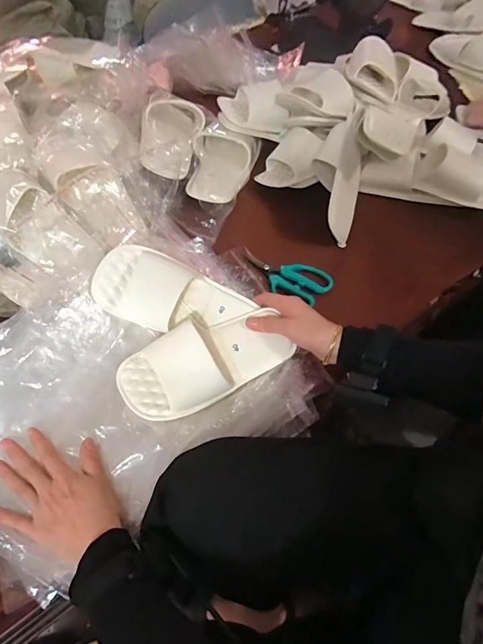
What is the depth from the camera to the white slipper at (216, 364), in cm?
48.1
